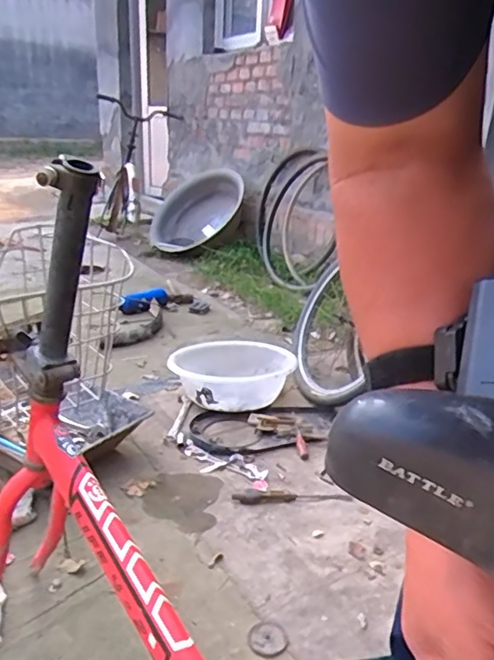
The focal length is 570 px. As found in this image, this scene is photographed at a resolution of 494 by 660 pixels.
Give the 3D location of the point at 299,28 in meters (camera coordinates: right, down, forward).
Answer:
(0.213, -1.239, 2.474)

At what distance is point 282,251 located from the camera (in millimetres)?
2580

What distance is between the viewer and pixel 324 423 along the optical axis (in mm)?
1423

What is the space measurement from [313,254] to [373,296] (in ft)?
7.279

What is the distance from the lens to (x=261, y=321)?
6.791ft

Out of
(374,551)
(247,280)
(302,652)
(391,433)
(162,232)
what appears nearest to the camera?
(391,433)

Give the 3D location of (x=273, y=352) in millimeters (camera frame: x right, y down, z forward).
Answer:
(72, 64, 1577)

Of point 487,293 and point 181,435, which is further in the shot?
point 181,435

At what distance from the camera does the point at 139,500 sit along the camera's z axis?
1.125 metres

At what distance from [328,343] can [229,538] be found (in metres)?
1.118

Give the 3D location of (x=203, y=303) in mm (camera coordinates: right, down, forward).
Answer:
(-169, -99, 2226)

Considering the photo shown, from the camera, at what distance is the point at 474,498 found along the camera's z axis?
0.229 meters

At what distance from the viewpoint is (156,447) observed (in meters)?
1.286

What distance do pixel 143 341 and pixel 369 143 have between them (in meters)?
1.563

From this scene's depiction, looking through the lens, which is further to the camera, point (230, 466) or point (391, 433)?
point (230, 466)

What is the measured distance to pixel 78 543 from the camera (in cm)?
95.6

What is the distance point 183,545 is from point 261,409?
1.682ft

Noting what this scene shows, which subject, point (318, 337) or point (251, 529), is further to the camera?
point (318, 337)

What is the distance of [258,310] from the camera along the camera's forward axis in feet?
7.121

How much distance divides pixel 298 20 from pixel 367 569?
2252 mm

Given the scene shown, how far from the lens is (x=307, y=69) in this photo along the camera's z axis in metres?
2.412

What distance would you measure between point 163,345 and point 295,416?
601mm

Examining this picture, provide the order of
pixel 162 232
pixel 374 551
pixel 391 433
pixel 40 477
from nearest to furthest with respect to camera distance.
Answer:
pixel 391 433 < pixel 40 477 < pixel 374 551 < pixel 162 232
